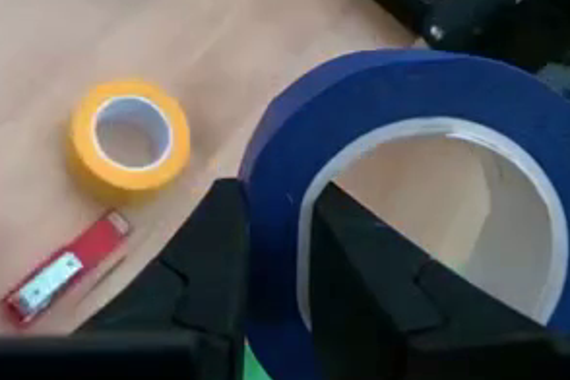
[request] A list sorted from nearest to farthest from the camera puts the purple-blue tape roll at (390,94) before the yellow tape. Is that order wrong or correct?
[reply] correct
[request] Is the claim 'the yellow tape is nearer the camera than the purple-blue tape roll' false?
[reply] yes
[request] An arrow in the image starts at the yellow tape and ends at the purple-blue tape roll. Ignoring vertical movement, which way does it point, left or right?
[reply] right
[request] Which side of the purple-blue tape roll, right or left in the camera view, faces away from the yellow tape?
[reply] right
